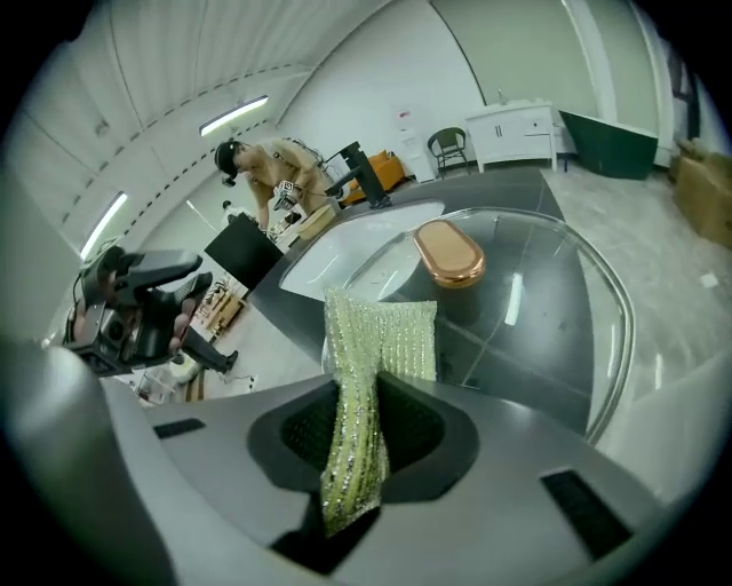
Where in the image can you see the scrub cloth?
(372,343)

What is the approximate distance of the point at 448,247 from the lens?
0.363 ft

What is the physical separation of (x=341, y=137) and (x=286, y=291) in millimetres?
3988

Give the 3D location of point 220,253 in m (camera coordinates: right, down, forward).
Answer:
(-0.941, -0.224, 0.901)

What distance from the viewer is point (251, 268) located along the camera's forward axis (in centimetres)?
105.5

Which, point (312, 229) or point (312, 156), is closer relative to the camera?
point (312, 229)

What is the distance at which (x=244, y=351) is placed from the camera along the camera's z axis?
199.7 cm

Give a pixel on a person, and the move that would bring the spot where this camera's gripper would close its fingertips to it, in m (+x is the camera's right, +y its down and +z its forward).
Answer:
(273, 172), offset (-0.633, -0.860, 0.871)

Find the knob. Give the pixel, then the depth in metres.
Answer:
[450, 253], 0.107 metres

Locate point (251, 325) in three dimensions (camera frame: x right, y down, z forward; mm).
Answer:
(-1823, 596, 2397)

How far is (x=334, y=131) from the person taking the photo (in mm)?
2788

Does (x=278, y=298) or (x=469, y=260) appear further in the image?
(x=278, y=298)

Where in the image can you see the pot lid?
(539, 319)

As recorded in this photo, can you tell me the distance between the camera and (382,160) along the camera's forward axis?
9.028 ft

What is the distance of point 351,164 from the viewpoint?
0.399 m

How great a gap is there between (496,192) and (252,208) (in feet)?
16.081

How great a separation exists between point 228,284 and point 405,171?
4.455m

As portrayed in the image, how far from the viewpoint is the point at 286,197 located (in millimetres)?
990

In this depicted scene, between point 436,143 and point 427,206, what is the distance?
2825mm

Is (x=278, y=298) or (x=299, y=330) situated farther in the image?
(x=278, y=298)

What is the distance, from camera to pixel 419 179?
2.588 meters
